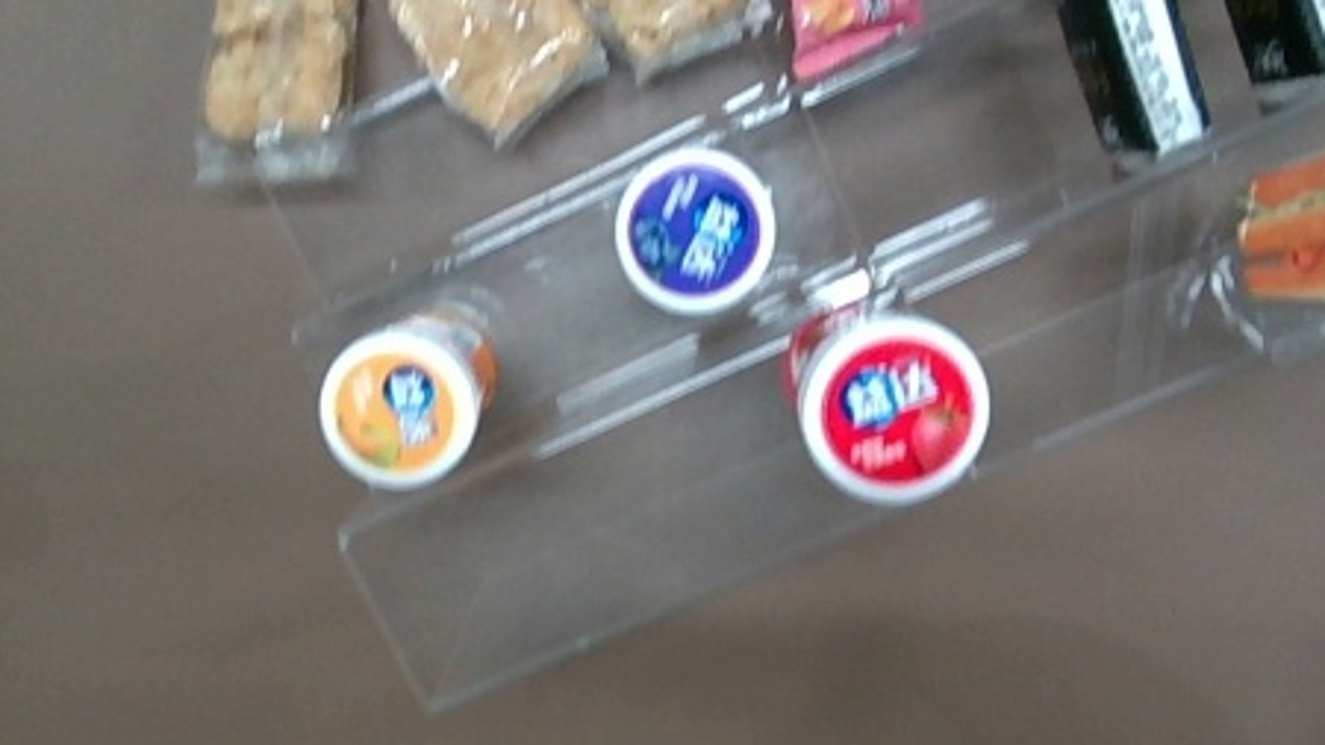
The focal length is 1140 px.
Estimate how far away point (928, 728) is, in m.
0.599
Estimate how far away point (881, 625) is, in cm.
58.8
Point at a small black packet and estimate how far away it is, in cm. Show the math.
Location: (1120, 10)
Opposite edges: (1075, 67), (1186, 35)
Size in the image = sqrt((1186 - 1075)**2 + (67 - 35)**2) = 116 px
Physical size ~ 4.2 cm
Depth = focal length * physical size / size in the image = 1140 * 4.2 / 116 = 41.3 cm
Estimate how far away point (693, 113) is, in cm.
54.0
